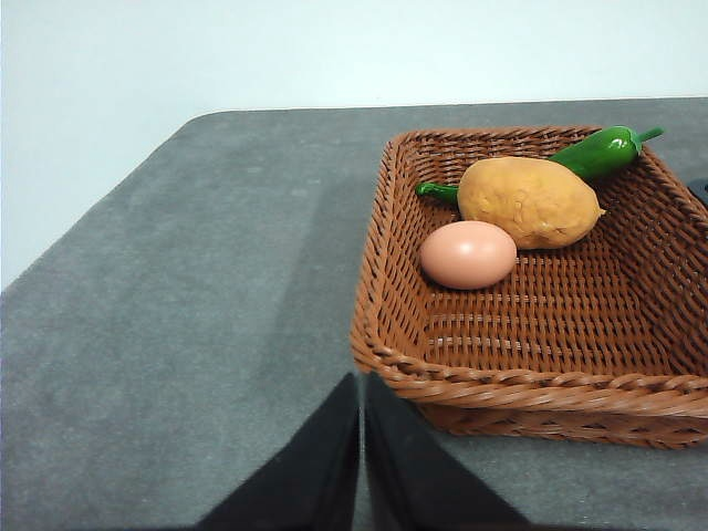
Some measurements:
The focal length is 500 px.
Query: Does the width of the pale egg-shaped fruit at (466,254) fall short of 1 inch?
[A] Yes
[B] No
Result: B
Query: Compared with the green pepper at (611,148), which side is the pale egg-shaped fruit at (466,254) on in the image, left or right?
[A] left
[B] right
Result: A
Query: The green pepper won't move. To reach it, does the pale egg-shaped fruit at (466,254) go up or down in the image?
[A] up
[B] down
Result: A
